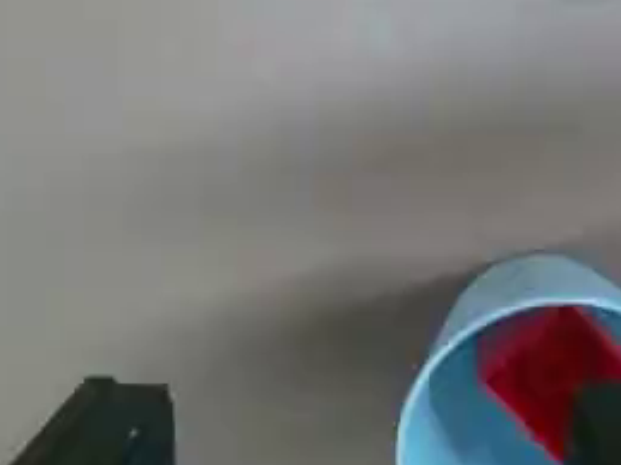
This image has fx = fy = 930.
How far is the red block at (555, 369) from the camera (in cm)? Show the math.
Real span ≈ 3.2 cm
Edges: (508, 414), (603, 326)
Apparent span = √((603 − 508)² + (414 − 326)²) = 129 px
Distance = focal length × real span ÷ apparent span = 930 × 3.2 ÷ 129 = 23.1 cm
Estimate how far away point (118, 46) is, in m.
0.286
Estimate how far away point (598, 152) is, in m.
0.285
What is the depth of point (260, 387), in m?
0.293
